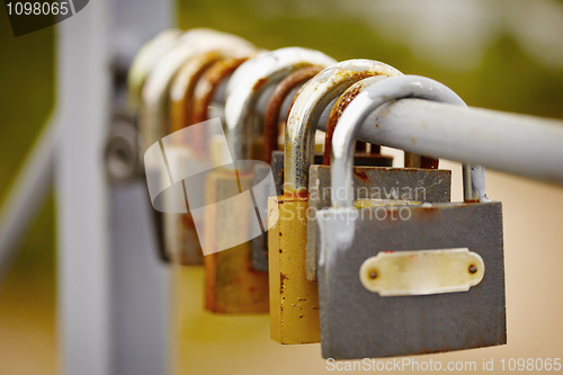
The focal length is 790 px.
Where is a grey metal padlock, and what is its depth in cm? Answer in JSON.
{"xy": [408, 258], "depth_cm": 24.7}
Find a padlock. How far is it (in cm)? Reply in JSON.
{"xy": [295, 204], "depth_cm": 27.2}
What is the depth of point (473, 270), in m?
0.255
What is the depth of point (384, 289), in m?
0.248
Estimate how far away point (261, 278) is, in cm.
36.4
